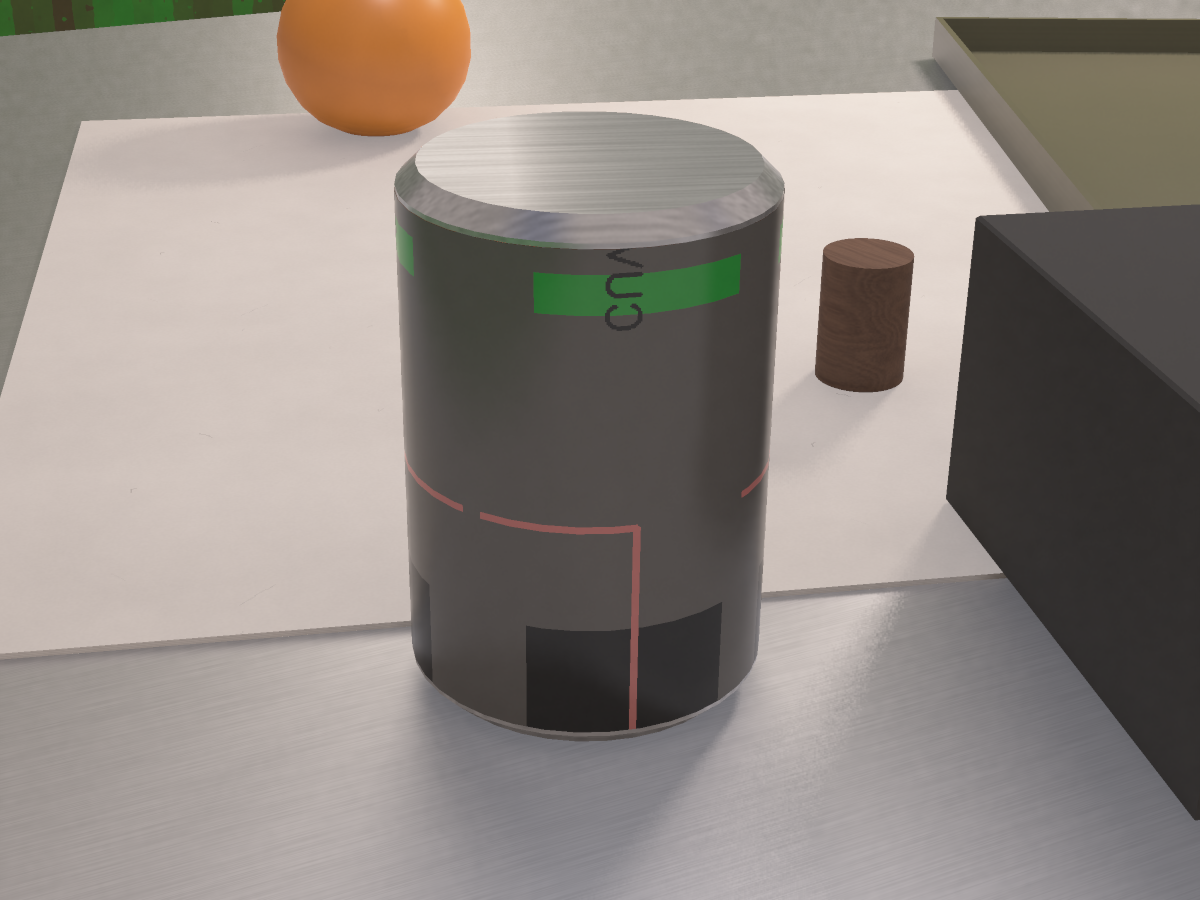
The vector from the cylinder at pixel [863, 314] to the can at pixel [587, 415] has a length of twenty centimetres.
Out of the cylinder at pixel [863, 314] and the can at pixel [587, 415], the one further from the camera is the cylinder.
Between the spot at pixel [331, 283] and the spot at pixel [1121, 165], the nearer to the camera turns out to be the spot at pixel [331, 283].
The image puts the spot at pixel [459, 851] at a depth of thirty-three centimetres.
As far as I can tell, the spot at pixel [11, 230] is sixty-four centimetres from the camera.
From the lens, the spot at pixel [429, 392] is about thirty-four centimetres away.
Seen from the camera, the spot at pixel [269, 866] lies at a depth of thirty-three centimetres.
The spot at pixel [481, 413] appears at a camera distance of thirty-three centimetres.
